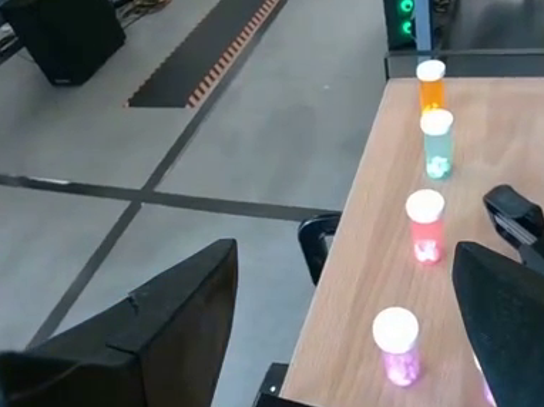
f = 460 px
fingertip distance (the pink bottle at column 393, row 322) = 179 mm.
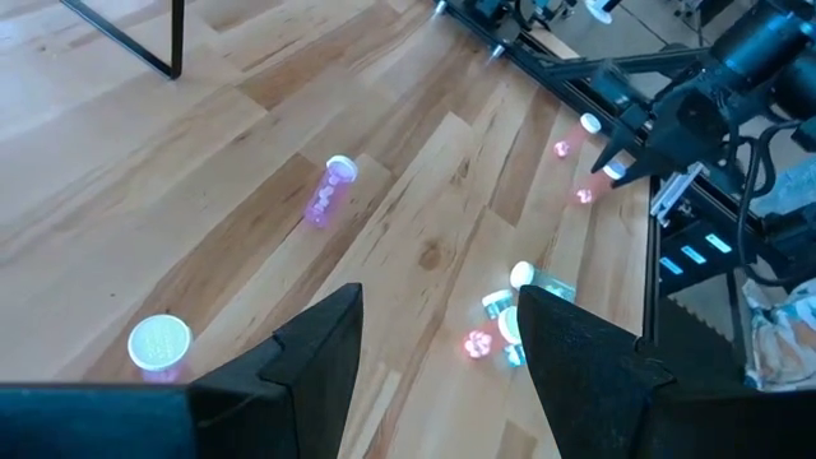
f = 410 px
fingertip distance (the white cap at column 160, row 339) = 161 mm.
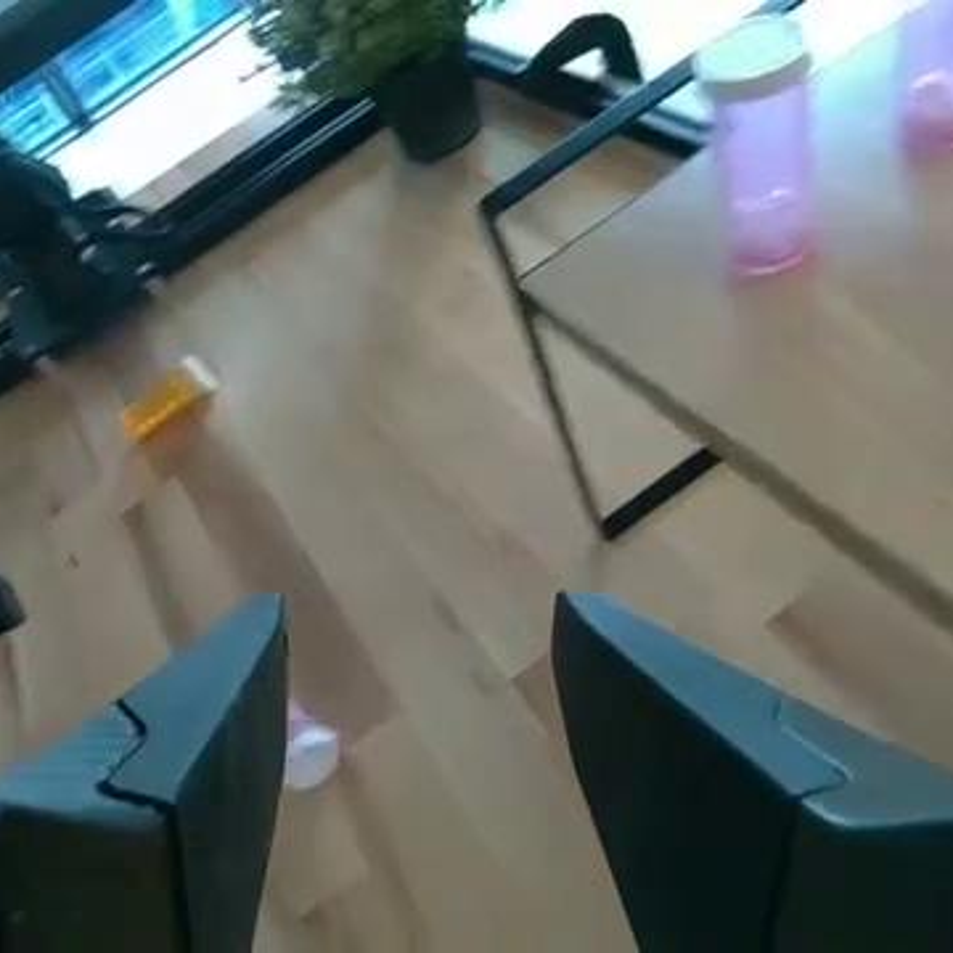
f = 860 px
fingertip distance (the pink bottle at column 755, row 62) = 172 mm.
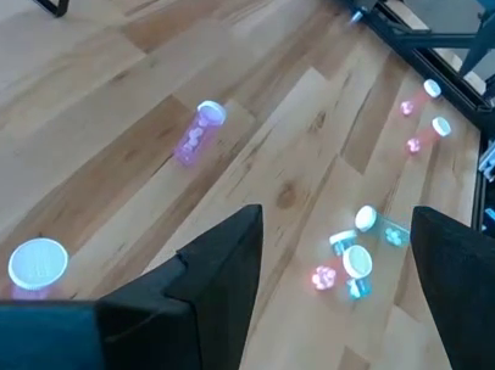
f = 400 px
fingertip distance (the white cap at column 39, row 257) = 185 mm.
